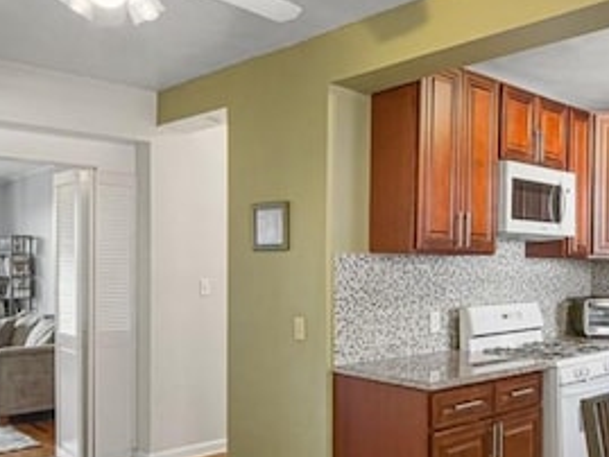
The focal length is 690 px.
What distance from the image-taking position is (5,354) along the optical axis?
637 centimetres

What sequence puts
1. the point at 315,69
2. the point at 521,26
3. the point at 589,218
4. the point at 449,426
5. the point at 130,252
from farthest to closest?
the point at 130,252, the point at 589,218, the point at 315,69, the point at 449,426, the point at 521,26

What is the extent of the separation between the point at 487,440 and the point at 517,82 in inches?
80.0

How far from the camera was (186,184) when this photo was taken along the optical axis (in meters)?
5.09

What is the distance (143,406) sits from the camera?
4.90m

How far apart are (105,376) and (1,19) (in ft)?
7.85

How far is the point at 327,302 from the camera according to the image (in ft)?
11.0

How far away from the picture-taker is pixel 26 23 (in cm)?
353

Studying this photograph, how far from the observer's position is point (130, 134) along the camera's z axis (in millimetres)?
4743

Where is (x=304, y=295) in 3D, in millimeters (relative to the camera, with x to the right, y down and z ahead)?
(17, 337, 3482)

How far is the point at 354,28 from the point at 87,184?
2498 millimetres

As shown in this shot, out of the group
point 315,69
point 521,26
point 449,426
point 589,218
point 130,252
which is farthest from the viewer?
point 130,252

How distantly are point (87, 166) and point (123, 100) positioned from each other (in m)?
0.52

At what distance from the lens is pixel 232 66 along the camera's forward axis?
161 inches

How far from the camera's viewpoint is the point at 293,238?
358cm

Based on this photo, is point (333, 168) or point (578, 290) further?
point (578, 290)

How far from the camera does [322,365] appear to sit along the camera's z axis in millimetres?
3353

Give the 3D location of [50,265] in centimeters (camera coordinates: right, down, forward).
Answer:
(-293, 49, 897)

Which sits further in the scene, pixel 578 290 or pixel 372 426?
pixel 578 290

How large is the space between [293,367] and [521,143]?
1781 millimetres

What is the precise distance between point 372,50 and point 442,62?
0.34 m

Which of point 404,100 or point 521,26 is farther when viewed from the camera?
point 404,100

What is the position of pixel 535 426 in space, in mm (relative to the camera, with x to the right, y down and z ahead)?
(1166, 1002, 3291)
